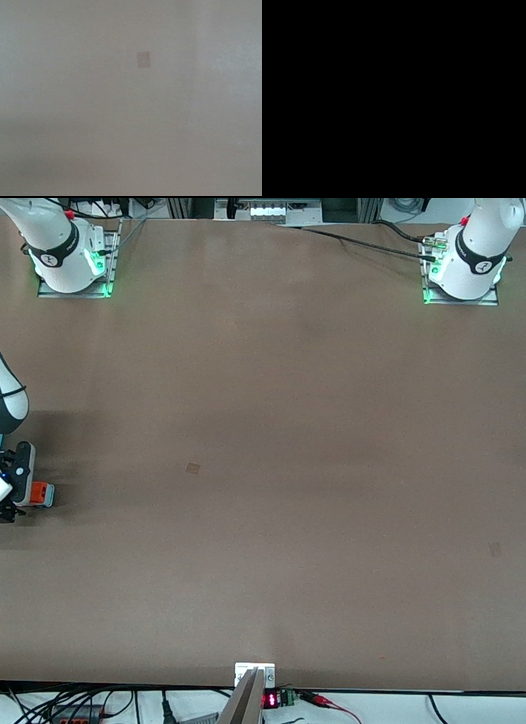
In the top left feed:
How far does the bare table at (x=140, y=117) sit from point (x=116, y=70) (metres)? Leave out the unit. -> 0.101
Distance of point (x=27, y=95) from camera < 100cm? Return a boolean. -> true
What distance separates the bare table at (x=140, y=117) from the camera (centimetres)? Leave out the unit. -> 57.0
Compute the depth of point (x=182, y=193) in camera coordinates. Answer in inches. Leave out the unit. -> 22.7
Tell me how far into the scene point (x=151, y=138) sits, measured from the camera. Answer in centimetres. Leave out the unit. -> 57.2
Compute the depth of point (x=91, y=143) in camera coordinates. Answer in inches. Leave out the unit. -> 22.6
